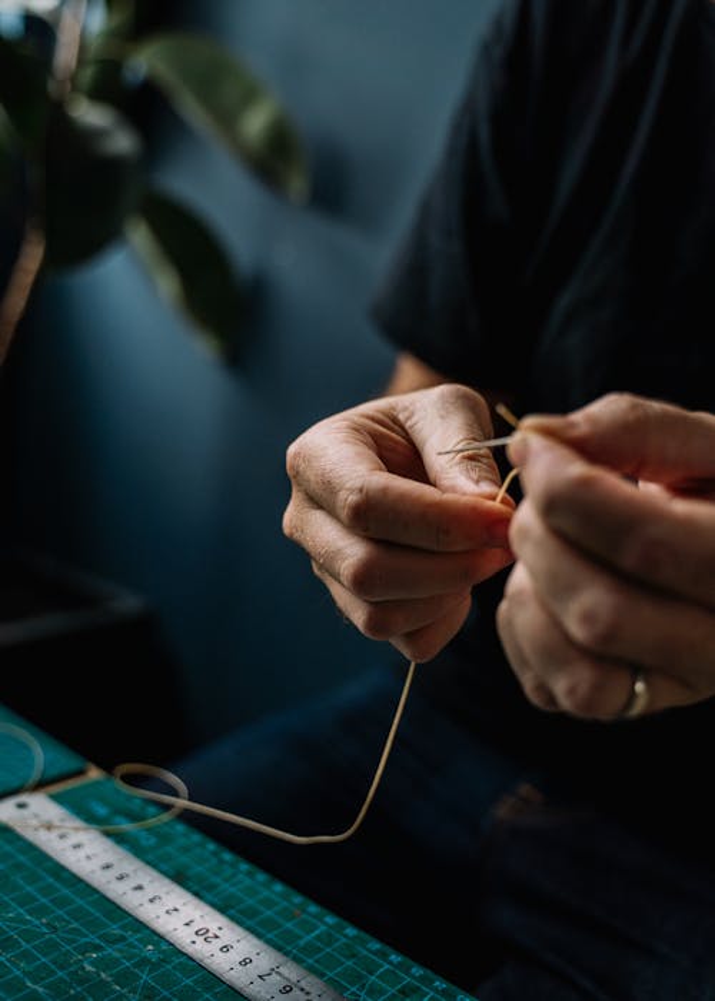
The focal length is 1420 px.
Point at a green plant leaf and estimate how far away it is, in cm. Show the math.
Pixel: (228, 106)
Edge pixels: (155, 36), (306, 180)
Span in pixels = √((306 − 155)² + (180 − 36)²) = 209 px
Actual span ≈ 12.0 cm
Depth = focal length × actual span ÷ span in pixels = 1420 × 12.0 ÷ 209 = 81.5 cm
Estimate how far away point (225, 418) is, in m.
0.924
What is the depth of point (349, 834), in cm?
50.5
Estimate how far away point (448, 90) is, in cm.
75.4
